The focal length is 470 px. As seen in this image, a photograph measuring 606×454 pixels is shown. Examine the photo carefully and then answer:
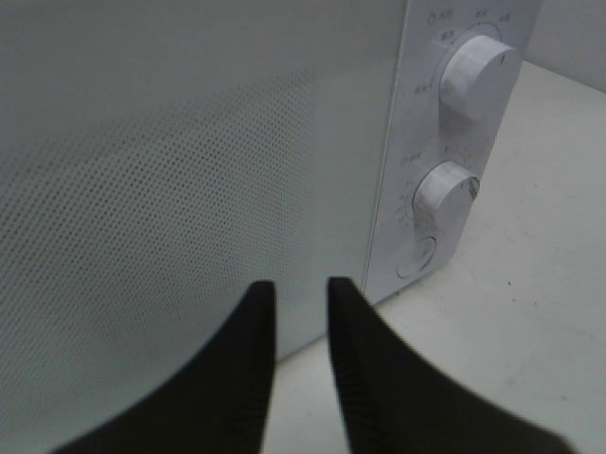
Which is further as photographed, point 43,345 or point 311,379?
point 311,379

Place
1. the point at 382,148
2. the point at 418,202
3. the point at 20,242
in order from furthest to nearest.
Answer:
the point at 418,202 > the point at 382,148 > the point at 20,242

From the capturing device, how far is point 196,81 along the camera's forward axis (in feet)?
0.499

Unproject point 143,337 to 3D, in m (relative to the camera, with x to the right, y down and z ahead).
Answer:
(-0.069, 0.057, 0.205)

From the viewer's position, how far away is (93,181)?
15.0 centimetres

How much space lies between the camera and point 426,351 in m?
0.320

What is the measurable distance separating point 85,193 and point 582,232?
404 millimetres

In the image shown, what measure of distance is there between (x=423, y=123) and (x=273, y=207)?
93 millimetres

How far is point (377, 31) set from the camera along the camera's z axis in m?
0.187

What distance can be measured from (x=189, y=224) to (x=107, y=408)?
4.06 inches

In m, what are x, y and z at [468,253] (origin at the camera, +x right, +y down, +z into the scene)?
(0.139, 0.039, 0.390)

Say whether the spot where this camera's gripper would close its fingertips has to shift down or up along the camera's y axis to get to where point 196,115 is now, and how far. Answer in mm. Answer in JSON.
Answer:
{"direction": "up", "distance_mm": 62}

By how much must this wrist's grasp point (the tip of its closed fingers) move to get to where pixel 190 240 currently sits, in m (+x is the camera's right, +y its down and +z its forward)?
(-0.045, -0.018, 0.068)

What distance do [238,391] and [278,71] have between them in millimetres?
124

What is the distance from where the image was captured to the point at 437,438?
0.058 meters

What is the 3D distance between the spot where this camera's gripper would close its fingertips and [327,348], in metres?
0.212

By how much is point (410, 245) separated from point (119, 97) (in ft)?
0.715

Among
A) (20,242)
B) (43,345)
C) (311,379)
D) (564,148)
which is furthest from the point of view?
(564,148)

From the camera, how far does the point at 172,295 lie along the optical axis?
7.91 inches

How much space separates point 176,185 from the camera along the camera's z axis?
17.0cm

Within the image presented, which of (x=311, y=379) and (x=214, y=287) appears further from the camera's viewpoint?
(x=311, y=379)

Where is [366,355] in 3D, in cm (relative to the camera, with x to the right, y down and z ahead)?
(1.1, 2.6, 8.2)

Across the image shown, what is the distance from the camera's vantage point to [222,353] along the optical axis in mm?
84

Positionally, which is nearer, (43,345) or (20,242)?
(20,242)

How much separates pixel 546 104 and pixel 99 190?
22.52 inches

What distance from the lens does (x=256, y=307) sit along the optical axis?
0.101 meters

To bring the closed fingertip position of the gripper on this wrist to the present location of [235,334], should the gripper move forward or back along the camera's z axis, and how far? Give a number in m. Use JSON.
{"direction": "back", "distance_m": 0.030}
